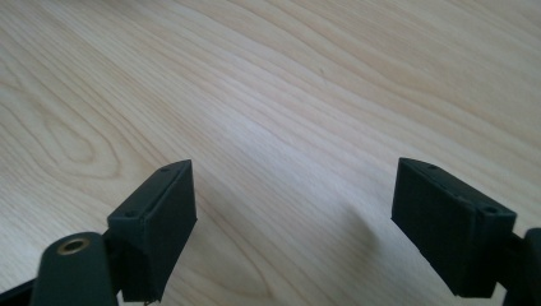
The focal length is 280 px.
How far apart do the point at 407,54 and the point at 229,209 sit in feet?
0.439

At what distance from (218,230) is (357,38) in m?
0.132

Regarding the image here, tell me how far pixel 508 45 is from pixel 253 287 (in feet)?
0.668

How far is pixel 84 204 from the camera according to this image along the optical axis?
0.108 m

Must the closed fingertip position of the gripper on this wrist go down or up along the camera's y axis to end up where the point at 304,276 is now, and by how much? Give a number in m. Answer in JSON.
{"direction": "down", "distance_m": 0.039}

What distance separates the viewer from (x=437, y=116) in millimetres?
141

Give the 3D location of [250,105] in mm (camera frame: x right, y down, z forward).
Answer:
(-9, -23, 135)

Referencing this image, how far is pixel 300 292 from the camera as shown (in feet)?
0.328

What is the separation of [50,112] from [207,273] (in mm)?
102

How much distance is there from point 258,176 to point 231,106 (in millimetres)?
38

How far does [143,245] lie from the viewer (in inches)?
2.41

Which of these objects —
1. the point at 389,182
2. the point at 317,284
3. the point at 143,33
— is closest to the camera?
the point at 317,284

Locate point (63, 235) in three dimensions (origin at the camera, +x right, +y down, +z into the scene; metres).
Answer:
(-0.077, 0.031, 0.102)

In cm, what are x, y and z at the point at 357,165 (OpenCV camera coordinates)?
(4.0, 0.5, 12.5)

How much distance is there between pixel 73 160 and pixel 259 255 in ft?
0.285

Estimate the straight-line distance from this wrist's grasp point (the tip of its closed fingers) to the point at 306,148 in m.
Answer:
0.018

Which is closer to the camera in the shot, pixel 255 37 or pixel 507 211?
pixel 507 211

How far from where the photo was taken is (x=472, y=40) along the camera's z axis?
0.170 meters

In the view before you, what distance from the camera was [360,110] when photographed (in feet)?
0.455

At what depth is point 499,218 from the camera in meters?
0.060

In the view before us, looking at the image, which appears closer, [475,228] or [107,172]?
[475,228]

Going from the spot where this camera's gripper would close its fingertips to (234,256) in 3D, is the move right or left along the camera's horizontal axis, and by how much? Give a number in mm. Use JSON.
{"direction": "left", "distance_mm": 22}

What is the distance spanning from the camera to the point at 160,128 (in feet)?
0.412

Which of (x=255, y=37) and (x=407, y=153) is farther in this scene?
(x=255, y=37)

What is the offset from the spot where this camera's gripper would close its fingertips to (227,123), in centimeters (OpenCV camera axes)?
(-2.8, -2.1, 1.7)

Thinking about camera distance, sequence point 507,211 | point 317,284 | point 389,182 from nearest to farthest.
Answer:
point 507,211 → point 317,284 → point 389,182

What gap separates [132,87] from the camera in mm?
135
